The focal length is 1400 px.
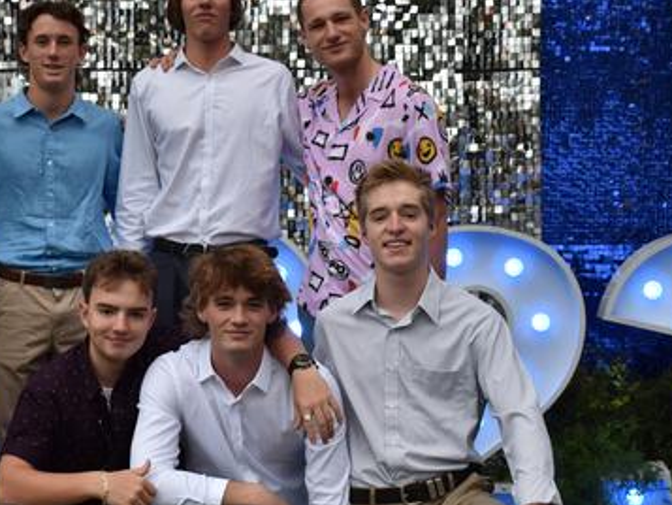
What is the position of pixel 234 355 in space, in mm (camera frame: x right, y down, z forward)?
(-232, 234, 3181)

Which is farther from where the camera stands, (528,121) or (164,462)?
(528,121)

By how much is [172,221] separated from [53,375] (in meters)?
0.67

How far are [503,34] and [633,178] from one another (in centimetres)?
79

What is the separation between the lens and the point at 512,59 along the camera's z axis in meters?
5.77

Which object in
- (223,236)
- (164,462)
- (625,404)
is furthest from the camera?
(625,404)

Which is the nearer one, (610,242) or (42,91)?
(42,91)

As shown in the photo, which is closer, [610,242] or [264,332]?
[264,332]

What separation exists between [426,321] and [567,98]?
2790 millimetres

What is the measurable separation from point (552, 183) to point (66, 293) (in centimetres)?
258

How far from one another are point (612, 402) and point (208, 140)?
2.34 metres

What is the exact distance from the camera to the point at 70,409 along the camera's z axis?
3.22 m

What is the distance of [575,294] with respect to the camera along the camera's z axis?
5.17 metres

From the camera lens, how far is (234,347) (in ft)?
10.3

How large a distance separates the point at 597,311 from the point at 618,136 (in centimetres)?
76

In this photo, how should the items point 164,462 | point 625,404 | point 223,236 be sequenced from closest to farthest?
1. point 164,462
2. point 223,236
3. point 625,404

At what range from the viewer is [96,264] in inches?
129

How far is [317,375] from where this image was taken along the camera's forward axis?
3108 millimetres

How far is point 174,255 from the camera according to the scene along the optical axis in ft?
12.4

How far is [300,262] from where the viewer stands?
511 centimetres

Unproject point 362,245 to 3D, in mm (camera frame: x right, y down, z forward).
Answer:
(67, -17, 3585)

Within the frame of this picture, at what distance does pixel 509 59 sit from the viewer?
5.78 meters

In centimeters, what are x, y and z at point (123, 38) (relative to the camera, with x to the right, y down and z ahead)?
(-88, -89, 577)
